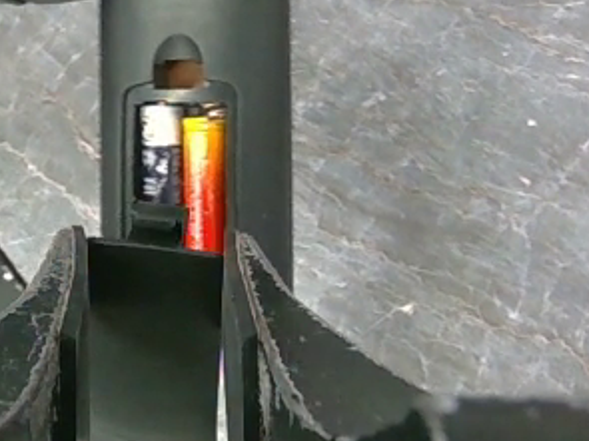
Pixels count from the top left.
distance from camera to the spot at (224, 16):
17.1 centimeters.
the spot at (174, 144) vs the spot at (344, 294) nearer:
The spot at (174, 144).
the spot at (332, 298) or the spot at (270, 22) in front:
The spot at (270, 22).
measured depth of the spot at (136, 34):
17.4 centimeters.
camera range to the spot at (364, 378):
8.5 centimeters.
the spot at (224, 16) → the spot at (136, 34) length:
2.1 centimeters.
